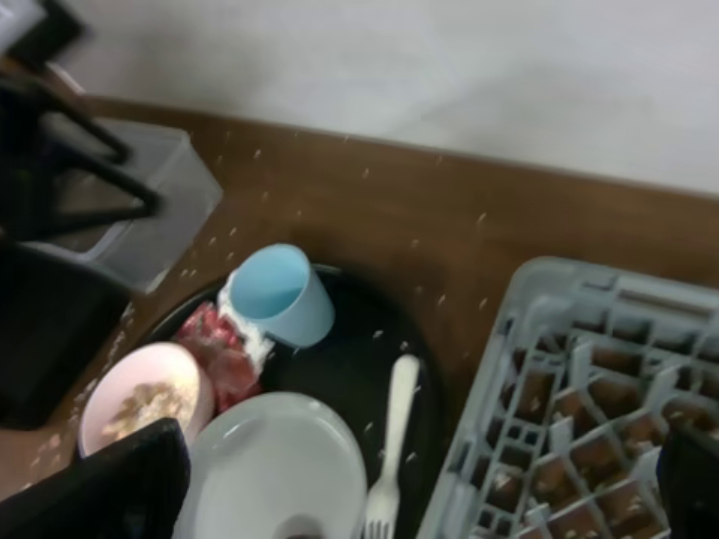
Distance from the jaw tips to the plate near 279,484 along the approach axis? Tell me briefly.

Something like 22.7cm.

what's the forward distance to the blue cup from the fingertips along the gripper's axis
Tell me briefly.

29.0cm along the approach axis.

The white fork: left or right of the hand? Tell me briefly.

Hmm, left.

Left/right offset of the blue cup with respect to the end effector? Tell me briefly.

Roughly 10.5cm to the left for the blue cup.

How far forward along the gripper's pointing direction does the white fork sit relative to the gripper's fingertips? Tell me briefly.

Around 19.7cm forward.

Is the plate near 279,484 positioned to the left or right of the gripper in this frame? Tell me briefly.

Left, no doubt.

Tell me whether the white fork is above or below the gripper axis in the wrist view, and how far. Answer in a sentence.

I'd say 24.6cm down.

